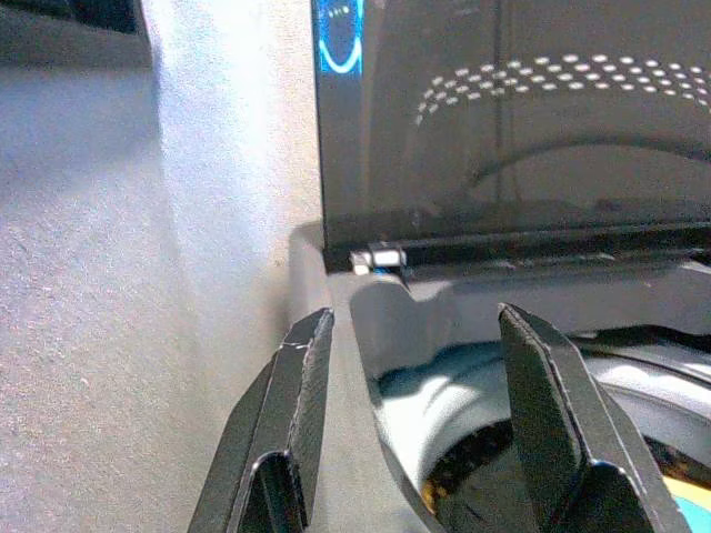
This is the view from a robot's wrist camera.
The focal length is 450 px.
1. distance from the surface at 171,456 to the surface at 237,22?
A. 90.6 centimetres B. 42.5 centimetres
B
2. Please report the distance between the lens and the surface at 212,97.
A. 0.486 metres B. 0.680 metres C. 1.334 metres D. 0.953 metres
A
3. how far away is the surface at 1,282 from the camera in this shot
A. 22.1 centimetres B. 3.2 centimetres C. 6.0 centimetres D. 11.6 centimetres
A
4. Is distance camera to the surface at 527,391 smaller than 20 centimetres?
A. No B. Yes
B
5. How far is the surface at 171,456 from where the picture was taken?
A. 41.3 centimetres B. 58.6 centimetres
A
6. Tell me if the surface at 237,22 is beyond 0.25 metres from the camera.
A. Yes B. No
A
